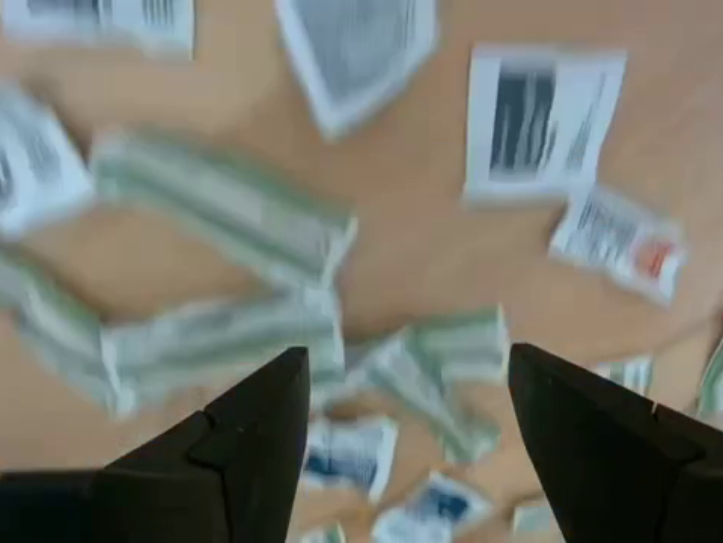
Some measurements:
(1) Would a rightward sideways sweep of the gripper, in the camera's view, be the direction that could clip the white packet near (613, 239)?
Solution: yes
(2) Which half of the photo would you search to find the white packet near (613, 239), right or left?
Solution: right
